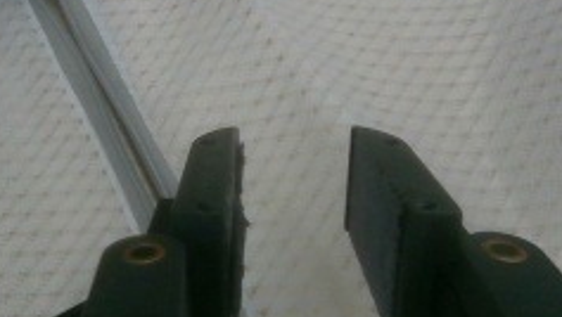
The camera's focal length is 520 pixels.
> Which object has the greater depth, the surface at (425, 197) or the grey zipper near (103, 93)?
The grey zipper near (103, 93).
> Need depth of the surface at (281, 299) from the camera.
15.6cm.
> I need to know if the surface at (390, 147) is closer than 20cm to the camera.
Yes.
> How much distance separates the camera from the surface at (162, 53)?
18.5cm.
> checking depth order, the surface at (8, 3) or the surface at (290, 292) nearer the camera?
The surface at (290, 292).
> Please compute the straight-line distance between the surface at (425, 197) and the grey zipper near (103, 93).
13.4cm.
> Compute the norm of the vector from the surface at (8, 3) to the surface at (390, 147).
17.0cm.
